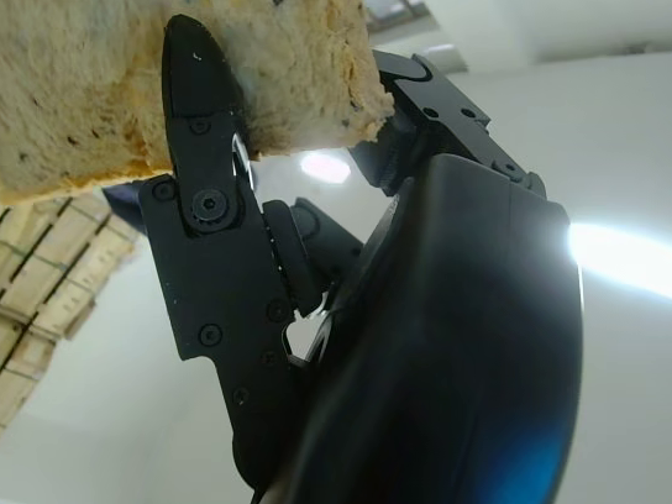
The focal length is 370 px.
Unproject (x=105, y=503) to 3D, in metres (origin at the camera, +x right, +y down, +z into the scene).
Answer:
(-1.928, 2.105, 3.058)

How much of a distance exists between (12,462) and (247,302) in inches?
158.24

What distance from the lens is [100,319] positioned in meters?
3.011

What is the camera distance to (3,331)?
265.9cm

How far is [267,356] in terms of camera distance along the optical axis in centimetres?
7.4

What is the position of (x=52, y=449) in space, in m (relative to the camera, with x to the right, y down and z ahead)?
(-2.306, 1.605, 2.940)

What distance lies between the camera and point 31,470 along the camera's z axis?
2830 millimetres

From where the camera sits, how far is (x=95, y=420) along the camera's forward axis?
3.095m

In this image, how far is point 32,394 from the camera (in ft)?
9.245

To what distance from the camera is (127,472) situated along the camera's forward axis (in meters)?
3.211

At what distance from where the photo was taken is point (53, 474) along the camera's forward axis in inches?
114.29

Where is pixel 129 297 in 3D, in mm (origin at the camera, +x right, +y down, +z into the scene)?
(-1755, 382, 3092)

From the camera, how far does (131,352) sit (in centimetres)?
316.5
